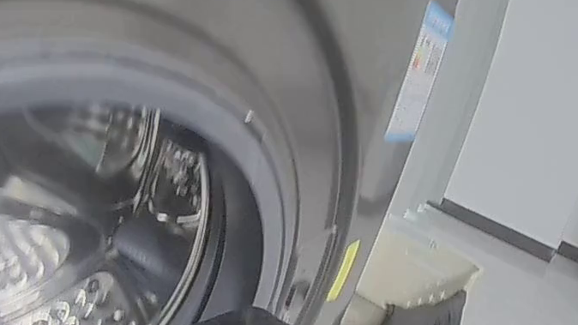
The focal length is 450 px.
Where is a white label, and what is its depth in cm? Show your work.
Pixel: (436, 30)
Edge pixels: (399, 141), (443, 10)
Size in the image = √((443 − 399)² + (141 − 10)²) = 138 px
Real size ≈ 11.6 cm
Distance from the camera = focal length × real size ÷ size in the image = 450 × 11.6 ÷ 138 = 37.8 cm
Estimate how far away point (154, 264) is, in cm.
48.5
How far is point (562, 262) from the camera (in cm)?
213.8
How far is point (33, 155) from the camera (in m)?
0.459
